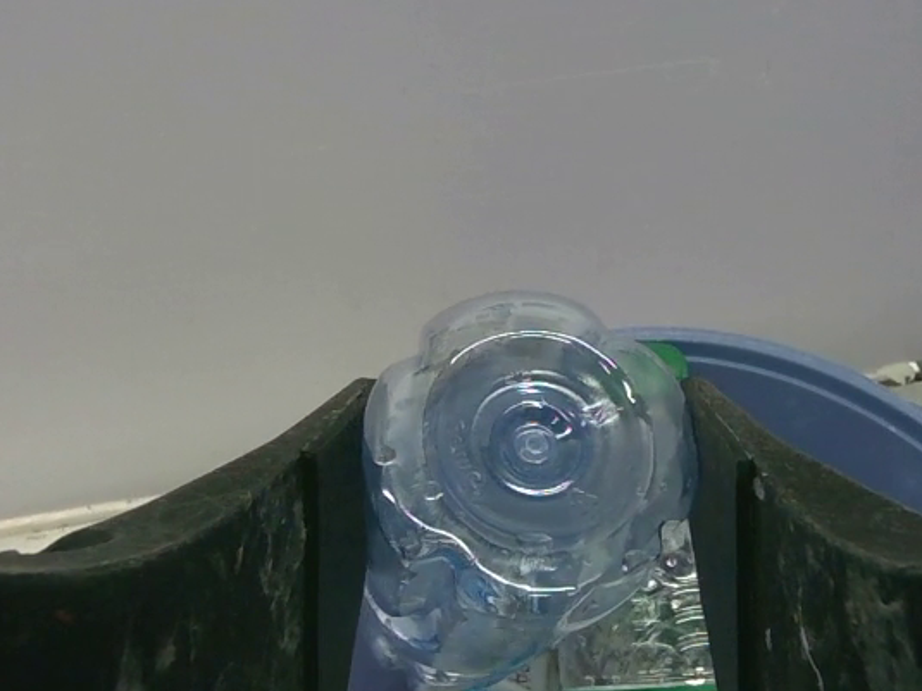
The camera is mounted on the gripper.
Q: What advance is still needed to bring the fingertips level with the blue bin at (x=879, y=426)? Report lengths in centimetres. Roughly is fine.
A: 4 centimetres
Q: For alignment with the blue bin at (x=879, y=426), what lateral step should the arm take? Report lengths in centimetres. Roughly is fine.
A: right 11 centimetres
